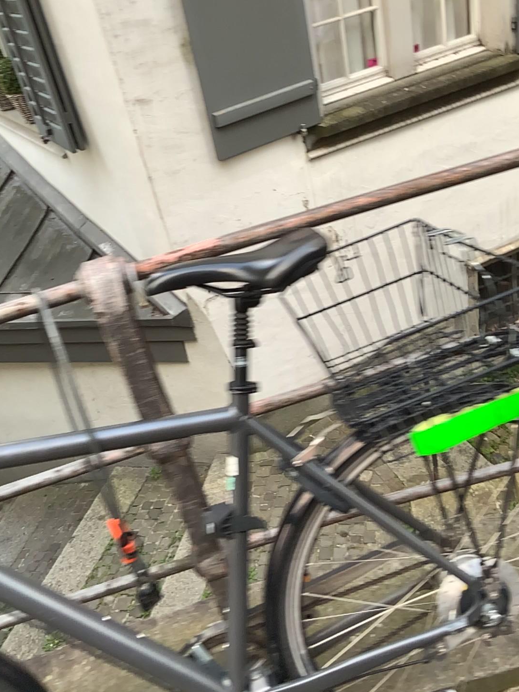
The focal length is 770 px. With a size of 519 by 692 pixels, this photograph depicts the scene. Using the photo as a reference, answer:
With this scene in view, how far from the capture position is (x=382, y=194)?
1120 millimetres

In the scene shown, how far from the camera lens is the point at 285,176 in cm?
421

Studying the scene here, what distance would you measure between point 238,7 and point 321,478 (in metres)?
3.10

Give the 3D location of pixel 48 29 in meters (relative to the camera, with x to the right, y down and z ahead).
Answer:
(-1.18, -1.76, 4.20)

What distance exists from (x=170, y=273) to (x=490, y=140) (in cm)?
383

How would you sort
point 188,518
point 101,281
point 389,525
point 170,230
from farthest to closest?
point 170,230 → point 188,518 → point 389,525 → point 101,281

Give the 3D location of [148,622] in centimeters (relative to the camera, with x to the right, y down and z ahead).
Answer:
(-25, 62, 176)

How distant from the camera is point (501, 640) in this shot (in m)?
1.58

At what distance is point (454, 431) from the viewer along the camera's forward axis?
1056 millimetres

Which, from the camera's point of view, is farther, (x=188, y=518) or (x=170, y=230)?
(x=170, y=230)

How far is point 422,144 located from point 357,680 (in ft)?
11.7

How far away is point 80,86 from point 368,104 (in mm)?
1624

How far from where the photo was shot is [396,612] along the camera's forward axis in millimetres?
1657

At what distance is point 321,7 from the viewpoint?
4226mm

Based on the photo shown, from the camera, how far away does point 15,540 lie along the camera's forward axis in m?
4.90

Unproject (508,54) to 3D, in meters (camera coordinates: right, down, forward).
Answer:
(1.50, -1.76, 4.51)

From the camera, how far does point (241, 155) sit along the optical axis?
13.3ft

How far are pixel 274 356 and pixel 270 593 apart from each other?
3.29 meters

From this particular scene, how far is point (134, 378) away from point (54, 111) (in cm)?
372

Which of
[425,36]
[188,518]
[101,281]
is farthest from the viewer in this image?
[425,36]

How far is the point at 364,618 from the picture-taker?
60.1 inches

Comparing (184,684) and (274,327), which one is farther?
(274,327)

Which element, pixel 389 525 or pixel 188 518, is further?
pixel 188 518
